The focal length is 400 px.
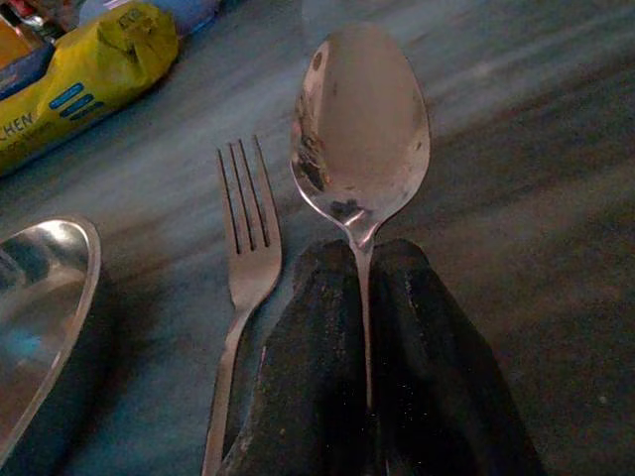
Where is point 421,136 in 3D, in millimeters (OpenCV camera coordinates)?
(29, -28, 114)

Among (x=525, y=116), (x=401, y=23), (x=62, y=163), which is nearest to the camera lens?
(x=525, y=116)

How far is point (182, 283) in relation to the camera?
6.08 inches

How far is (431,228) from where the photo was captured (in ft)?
0.39

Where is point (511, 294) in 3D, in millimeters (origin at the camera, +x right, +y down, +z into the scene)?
(46, 15, 96)

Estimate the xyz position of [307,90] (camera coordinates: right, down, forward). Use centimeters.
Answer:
(-0.3, -4.1, 11.5)

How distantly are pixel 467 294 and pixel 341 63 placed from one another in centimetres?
7.2

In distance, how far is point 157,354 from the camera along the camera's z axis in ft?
0.45

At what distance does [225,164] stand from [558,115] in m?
0.14

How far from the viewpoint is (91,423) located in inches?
5.07

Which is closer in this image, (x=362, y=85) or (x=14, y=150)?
(x=362, y=85)

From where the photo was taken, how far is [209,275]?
15.0cm

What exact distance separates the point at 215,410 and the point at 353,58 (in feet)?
0.34

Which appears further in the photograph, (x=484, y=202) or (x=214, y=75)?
(x=214, y=75)

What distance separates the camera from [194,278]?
0.502ft

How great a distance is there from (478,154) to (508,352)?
0.07 metres

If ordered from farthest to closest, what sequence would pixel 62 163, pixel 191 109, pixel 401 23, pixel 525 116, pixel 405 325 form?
pixel 62 163 > pixel 191 109 > pixel 401 23 > pixel 525 116 > pixel 405 325

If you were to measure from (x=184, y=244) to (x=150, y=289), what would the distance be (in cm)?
2.3

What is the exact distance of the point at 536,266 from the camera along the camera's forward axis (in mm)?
97

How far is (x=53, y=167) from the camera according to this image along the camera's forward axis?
33.2cm

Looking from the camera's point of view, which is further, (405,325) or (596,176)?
(596,176)

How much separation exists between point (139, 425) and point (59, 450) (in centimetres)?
2.3

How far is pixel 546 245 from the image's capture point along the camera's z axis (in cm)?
9.9
